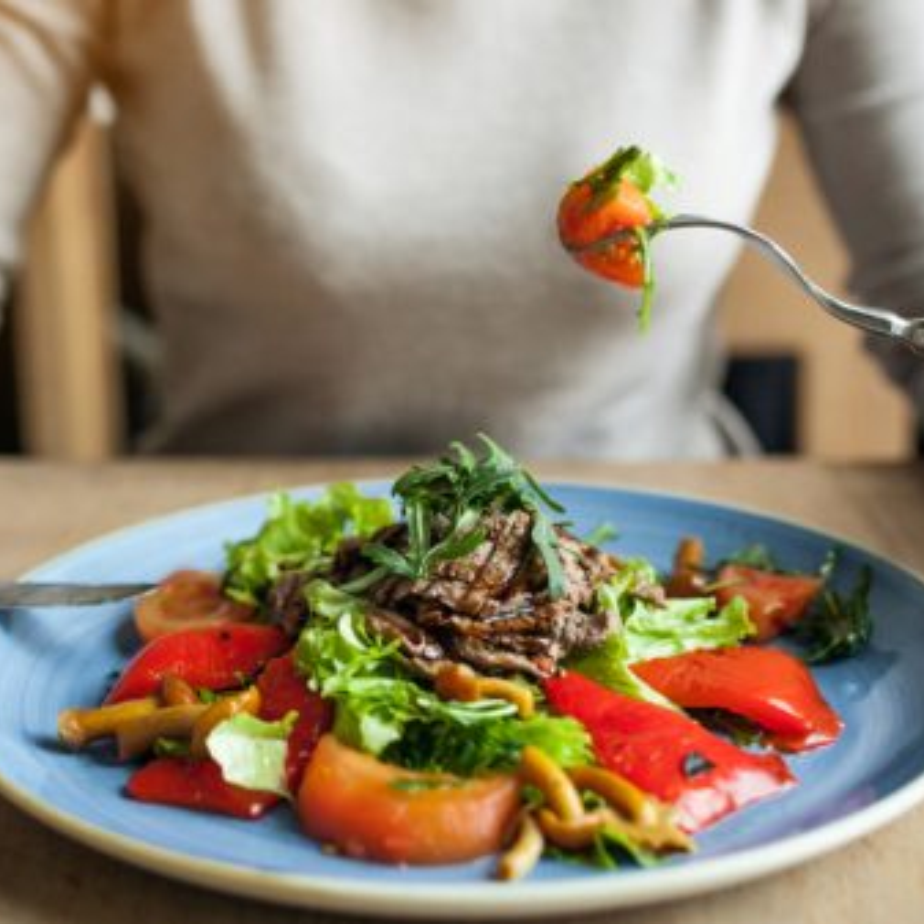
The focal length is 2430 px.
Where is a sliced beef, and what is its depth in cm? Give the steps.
Position in the image: (478, 601)
Edge pixels: (272, 596), (659, 590)
Size in pixels = sqrt((659 - 272)^2 + (596 - 590)^2) = 387 px
Real size ≈ 9.8 cm
Depth = focal length * real size / size in pixels = 2430 * 9.8 / 387 = 61.5 cm
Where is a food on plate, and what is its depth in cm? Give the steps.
Position in the image: (470, 681)
Edge pixels: (64, 714), (865, 642)
Size in pixels = sqrt((865 - 64)^2 + (714 - 642)^2) = 804 px
Real size ≈ 19.6 cm
Depth = focal length * real size / size in pixels = 2430 * 19.6 / 804 = 59.2 cm
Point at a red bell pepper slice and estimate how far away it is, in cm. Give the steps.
Position in the image: (667, 752)
Edge pixels: (546, 689), (766, 796)
Size in pixels = sqrt((766 - 546)^2 + (796 - 689)^2) = 245 px
Real size ≈ 5.6 cm
Depth = focal length * real size / size in pixels = 2430 * 5.6 / 245 = 55.5 cm
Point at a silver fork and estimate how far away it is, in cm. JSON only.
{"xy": [837, 308], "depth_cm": 61.4}
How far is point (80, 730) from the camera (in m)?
0.589
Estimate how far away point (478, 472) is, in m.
0.627
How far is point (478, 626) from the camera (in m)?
0.608
